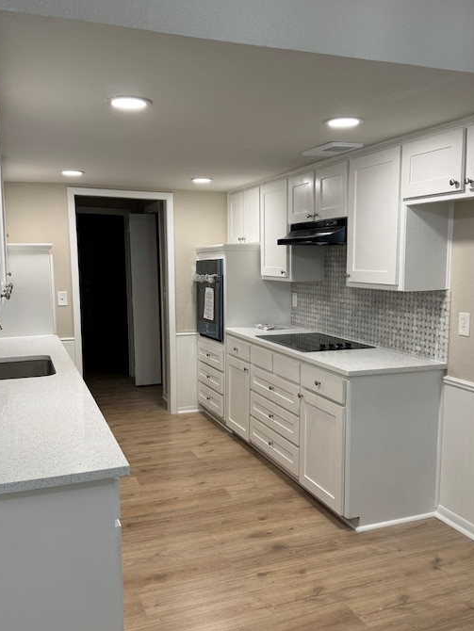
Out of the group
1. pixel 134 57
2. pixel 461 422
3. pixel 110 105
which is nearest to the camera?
pixel 134 57

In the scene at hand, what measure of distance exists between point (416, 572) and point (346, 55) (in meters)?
2.28

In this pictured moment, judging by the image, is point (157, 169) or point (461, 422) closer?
point (461, 422)

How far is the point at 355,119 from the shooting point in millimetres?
2650

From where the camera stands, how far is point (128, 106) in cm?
234

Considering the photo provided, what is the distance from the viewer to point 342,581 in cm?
251

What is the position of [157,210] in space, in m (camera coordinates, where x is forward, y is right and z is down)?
(6.09, -0.88, -1.17)

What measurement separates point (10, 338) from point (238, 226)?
89.0 inches

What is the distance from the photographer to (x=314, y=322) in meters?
4.47

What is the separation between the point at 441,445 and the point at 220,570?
143cm

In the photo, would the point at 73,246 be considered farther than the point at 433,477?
Yes

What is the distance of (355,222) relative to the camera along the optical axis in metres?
3.37

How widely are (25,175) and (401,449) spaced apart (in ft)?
11.2

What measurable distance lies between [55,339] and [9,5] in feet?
9.69

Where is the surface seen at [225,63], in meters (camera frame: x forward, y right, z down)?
(1.86, -0.04, -0.85)

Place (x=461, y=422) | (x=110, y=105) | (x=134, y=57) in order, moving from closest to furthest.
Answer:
(x=134, y=57) < (x=110, y=105) < (x=461, y=422)

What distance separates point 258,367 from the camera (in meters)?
4.01

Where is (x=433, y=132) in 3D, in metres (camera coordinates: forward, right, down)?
(2.78, 0.99, -0.92)

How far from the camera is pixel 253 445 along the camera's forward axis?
429 centimetres

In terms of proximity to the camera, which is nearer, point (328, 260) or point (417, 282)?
point (417, 282)

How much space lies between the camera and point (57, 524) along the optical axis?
1538 millimetres

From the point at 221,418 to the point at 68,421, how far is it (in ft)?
9.50

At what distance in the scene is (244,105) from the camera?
2.37 meters
